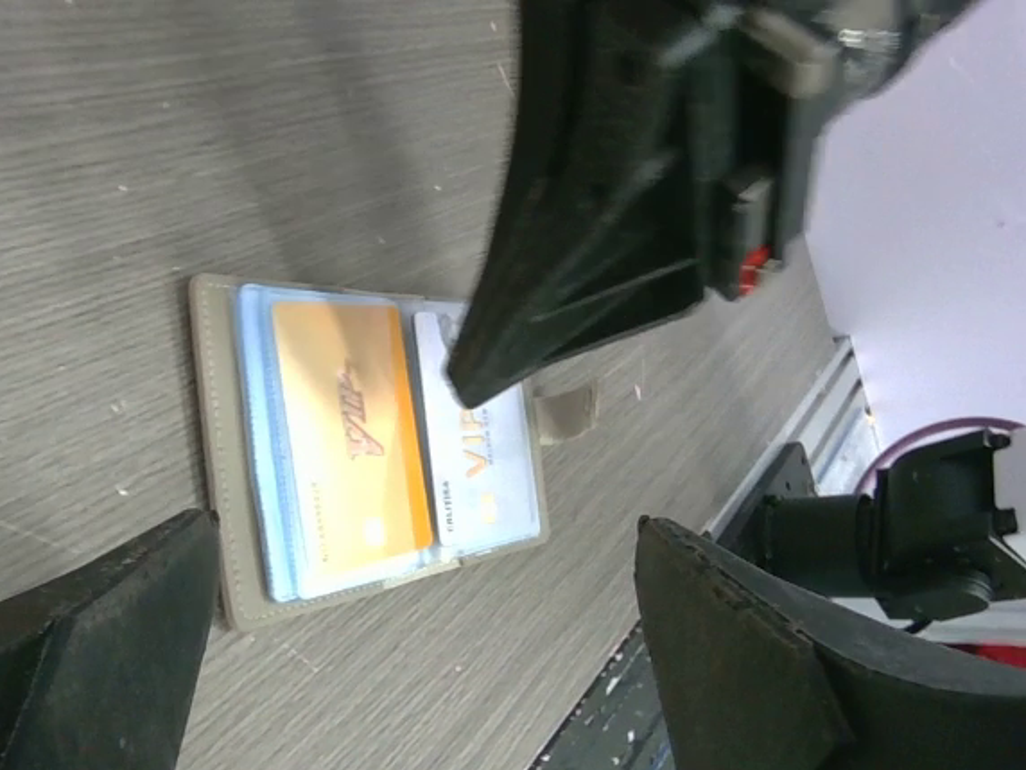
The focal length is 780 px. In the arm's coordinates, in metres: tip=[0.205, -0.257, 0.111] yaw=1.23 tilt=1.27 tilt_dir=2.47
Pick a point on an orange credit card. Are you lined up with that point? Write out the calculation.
Orange credit card: at (350, 426)
Spot straight below the gripper: (173, 563)
Offset right in the picture ~ 0.050 m
Offset up in the picture ~ 0.047 m
Picture right, in the arm's axes = (cos(yaw), sin(yaw)) = (cos(1.23), sin(1.23)) = (0.334, 0.942)
Picture up, in the arm's axes = (-sin(yaw), cos(yaw)) = (-0.942, 0.334)
Move = offset right * picture right + offset up * picture up = 0.050 * (0.334, 0.942) + 0.047 * (-0.942, 0.334) = (-0.028, 0.063) m
New position = tip + move = (0.205, -0.257) + (-0.028, 0.063) = (0.177, -0.194) m
Distance to move = sqrt((-0.028)**2 + 0.063**2) = 0.069 m
Lined up (within 0.02 m)? 0.069 >= 0.02, so no
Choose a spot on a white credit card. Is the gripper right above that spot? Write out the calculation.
White credit card: at (478, 455)
Spot straight below the gripper: (173, 563)
Offset right in the picture ~ 0.114 m
Offset up in the picture ~ 0.048 m
Picture right, in the arm's axes = (cos(yaw), sin(yaw)) = (cos(1.23), sin(1.23)) = (0.334, 0.942)
Picture up, in the arm's axes = (-sin(yaw), cos(yaw)) = (-0.942, 0.334)
Move = offset right * picture right + offset up * picture up = 0.114 * (0.334, 0.942) + 0.048 * (-0.942, 0.334) = (-0.007, 0.123) m
New position = tip + move = (0.205, -0.257) + (-0.007, 0.123) = (0.198, -0.134) m
Distance to move = sqrt((-0.007)**2 + 0.123**2) = 0.123 m
Lined up (within 0.02 m)? 0.123 >= 0.02, so no
